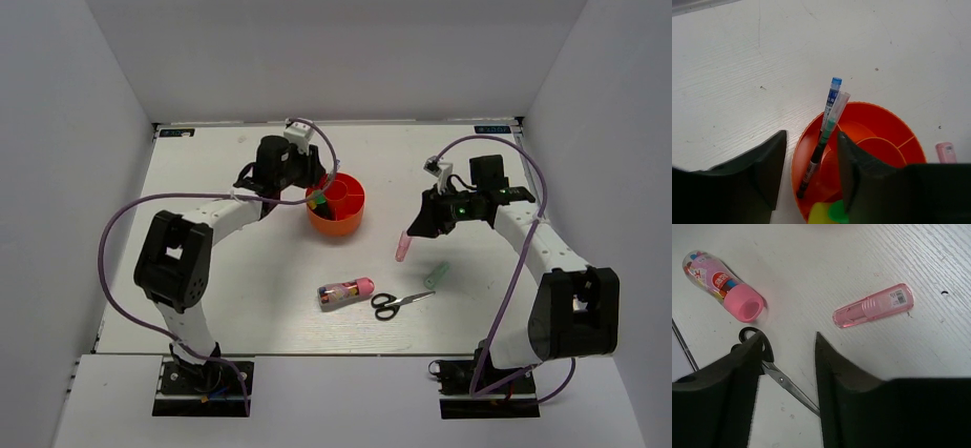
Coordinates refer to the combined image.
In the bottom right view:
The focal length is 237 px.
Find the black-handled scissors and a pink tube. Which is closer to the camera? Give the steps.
Black-handled scissors: at (786, 380), depth ~ 30.3 cm
Pink tube: at (873, 306), depth ~ 24.1 cm
Compare the depths: 24.1 < 30.3
Closer: pink tube
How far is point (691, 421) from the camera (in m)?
0.055
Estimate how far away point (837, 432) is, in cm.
6.5
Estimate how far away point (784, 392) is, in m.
0.305
